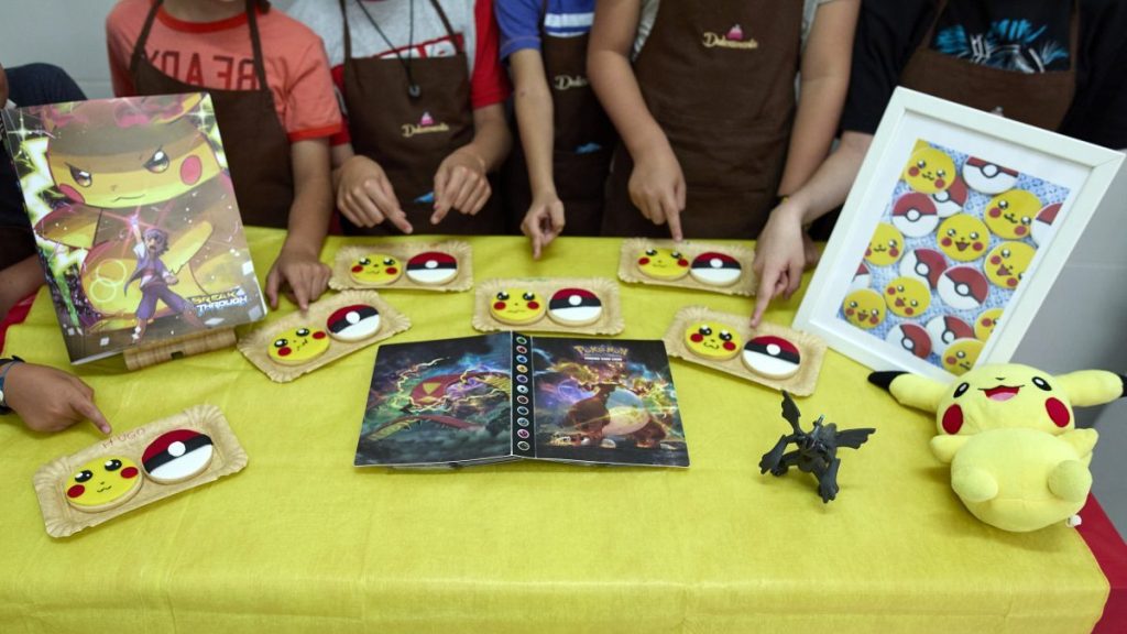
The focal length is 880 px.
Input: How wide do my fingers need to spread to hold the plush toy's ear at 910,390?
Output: roughly 3.1cm
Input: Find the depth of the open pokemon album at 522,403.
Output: roughly 87.2cm
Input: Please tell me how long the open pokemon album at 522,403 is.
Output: roughly 30.5cm
